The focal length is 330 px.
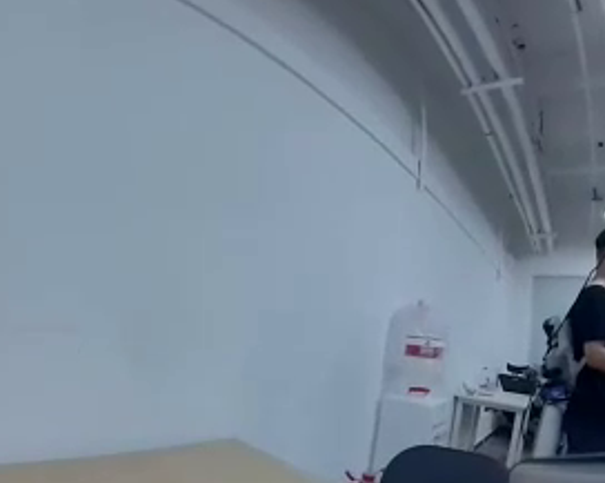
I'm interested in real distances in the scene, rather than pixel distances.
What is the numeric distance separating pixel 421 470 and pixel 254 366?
57.9cm

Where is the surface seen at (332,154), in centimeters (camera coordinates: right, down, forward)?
(11.3, -32.6, 131.2)

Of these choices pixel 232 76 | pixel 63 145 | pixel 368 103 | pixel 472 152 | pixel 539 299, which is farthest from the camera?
pixel 539 299

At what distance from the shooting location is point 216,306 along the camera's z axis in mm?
870

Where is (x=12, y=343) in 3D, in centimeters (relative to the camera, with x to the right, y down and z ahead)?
(-57.0, 16.6, 50.0)

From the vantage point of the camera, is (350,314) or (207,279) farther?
(350,314)

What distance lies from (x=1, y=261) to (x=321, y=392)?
1046 millimetres

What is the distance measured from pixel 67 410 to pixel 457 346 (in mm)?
2267

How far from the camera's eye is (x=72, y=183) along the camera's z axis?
646mm

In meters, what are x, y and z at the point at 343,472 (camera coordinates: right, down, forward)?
(0.200, 0.940, 1.180)

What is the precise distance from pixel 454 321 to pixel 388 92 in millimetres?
1429

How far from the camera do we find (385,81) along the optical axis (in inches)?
67.25

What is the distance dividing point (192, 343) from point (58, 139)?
0.57m

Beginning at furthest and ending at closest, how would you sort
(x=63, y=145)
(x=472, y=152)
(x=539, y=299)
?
(x=539, y=299), (x=472, y=152), (x=63, y=145)

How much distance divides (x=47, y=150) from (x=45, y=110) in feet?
0.30

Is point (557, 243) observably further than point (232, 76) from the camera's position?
Yes

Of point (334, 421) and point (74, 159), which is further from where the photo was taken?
point (334, 421)

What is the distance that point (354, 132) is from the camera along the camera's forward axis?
1.45 m

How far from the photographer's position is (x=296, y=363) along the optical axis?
105.6cm

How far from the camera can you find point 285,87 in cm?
117.2

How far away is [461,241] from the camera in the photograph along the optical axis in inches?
90.32

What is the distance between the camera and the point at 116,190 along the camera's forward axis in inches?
28.33

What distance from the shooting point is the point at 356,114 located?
147.2cm
